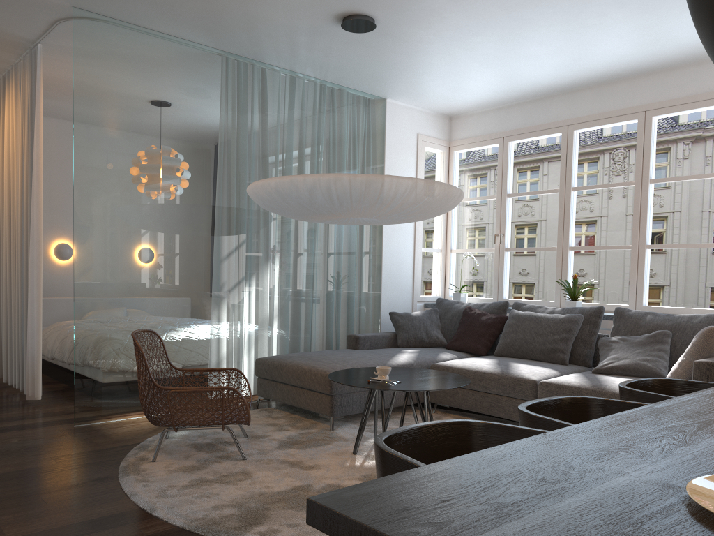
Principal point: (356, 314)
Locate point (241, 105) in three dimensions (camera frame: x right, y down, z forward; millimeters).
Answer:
(-918, -1665, 4907)

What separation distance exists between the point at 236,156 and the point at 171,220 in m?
0.77

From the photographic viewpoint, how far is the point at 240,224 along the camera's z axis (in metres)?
4.97

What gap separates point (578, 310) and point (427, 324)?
136cm

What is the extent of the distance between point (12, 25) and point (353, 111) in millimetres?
2747

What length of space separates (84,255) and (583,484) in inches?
152

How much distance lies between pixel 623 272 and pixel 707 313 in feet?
193

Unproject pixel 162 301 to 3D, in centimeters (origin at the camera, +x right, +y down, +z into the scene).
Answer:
(-144, -10, 457)

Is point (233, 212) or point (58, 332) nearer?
point (233, 212)

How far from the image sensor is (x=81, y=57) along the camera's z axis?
4095 millimetres

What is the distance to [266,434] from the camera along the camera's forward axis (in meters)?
4.08

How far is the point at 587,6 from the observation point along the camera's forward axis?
3869 millimetres

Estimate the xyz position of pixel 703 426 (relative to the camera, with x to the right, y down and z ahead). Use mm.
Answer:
(936, 303, 1663)

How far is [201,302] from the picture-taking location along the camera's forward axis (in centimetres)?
478

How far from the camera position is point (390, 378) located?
3.62 meters

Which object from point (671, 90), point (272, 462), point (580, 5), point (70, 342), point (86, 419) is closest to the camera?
point (272, 462)

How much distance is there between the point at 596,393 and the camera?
12.5ft

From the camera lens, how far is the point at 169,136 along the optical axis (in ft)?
14.9

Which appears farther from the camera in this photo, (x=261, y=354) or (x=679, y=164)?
(x=679, y=164)

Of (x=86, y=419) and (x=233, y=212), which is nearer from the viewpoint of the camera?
(x=86, y=419)

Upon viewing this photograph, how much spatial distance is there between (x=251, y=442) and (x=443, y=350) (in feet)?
7.11

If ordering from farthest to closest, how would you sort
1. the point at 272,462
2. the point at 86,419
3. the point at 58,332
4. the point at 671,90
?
the point at 58,332, the point at 671,90, the point at 86,419, the point at 272,462

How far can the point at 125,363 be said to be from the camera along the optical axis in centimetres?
441
